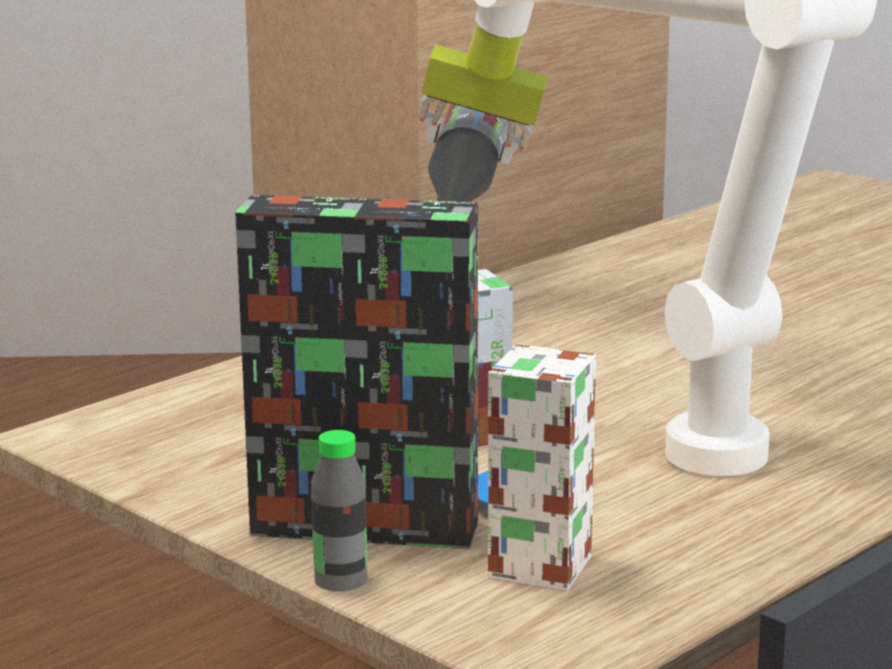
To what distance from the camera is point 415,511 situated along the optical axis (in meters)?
1.69

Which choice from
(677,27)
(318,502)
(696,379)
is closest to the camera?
(318,502)

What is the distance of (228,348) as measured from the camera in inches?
184.59

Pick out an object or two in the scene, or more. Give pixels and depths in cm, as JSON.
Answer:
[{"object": "bottle", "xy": [339, 515], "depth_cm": 159.5}]

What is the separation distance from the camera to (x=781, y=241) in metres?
2.58

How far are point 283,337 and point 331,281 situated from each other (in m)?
0.07

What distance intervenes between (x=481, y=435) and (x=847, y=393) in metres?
0.42

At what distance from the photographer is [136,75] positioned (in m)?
4.45

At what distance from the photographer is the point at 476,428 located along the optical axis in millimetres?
1705

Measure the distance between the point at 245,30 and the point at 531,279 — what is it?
2.17m

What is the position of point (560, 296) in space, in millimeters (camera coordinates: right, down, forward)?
(144, -47, 2368)

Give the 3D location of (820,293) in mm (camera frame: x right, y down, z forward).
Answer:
(470, -52, 2374)

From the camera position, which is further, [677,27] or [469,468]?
[677,27]

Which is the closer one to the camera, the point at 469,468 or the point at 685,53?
the point at 469,468

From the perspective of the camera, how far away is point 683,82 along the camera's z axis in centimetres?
451.0

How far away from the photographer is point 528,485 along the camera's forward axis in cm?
159.7

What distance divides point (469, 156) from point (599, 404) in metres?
0.33

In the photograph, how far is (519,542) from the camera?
5.307 feet
